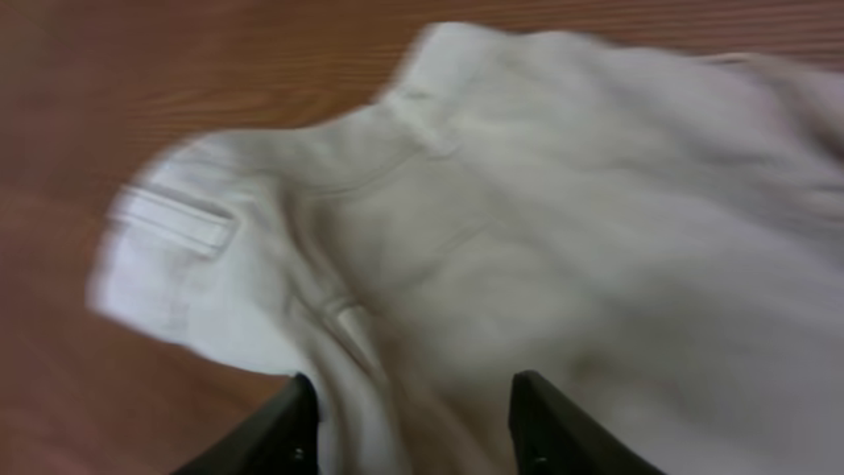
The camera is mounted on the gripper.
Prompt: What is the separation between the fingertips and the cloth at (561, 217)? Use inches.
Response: 4.7 in

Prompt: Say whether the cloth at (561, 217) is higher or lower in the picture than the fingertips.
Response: higher

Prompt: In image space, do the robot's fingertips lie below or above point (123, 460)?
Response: above

